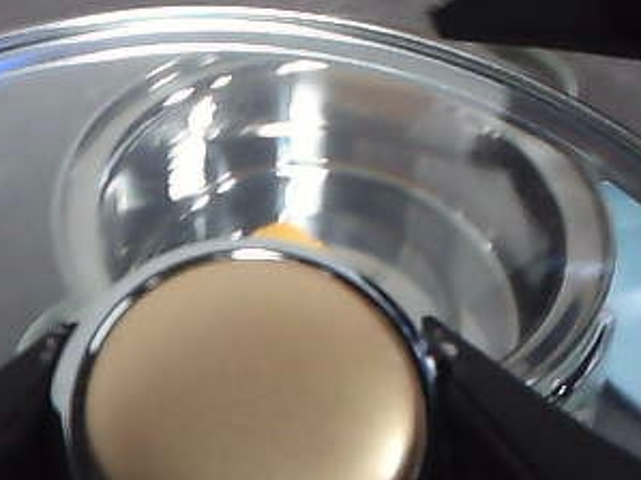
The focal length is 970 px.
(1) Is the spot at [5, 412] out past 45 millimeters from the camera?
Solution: yes
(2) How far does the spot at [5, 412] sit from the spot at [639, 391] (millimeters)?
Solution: roughly 458 millimeters
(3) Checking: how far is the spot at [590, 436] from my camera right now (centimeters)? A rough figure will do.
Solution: roughly 10 centimeters
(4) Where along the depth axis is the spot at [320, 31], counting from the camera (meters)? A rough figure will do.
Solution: roughly 0.18 meters
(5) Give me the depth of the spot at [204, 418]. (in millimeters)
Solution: roughly 99 millimeters
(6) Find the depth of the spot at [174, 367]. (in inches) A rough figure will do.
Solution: roughly 4 inches
